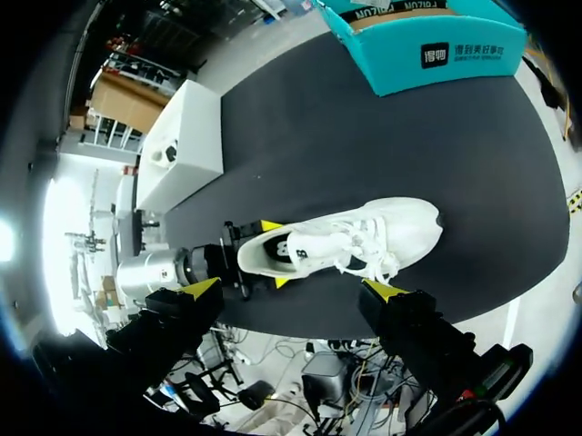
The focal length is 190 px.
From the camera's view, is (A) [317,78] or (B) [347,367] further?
(B) [347,367]

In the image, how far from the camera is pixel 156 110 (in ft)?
7.25

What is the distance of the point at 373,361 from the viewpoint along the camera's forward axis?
0.74m

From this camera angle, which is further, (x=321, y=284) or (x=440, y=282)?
(x=321, y=284)

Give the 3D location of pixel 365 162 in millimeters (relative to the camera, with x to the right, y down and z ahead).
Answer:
(122, -85, 293)

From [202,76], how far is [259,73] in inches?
115.12

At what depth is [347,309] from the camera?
0.29 m

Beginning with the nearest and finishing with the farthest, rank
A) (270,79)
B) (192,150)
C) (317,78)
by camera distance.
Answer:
1. (317,78)
2. (192,150)
3. (270,79)

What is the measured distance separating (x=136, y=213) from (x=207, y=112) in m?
1.24

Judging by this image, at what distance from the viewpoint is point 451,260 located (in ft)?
0.69

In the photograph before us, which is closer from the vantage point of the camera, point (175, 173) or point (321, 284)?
point (321, 284)

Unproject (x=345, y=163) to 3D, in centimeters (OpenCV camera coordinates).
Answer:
(9.2, -8.5, 31.2)

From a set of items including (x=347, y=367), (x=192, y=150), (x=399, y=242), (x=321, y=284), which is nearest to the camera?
(x=399, y=242)

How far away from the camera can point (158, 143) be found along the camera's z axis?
22.43 inches

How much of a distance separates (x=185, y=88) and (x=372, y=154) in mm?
513

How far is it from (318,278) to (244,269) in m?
0.14

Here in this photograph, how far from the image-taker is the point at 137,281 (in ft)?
0.89

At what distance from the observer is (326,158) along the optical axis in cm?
33.1

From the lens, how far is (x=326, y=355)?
90.2cm

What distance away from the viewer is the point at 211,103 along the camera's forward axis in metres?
0.48

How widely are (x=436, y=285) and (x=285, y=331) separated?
0.30 metres

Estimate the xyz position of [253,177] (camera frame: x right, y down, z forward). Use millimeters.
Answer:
(-85, -80, 417)

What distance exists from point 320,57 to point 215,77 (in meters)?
2.52
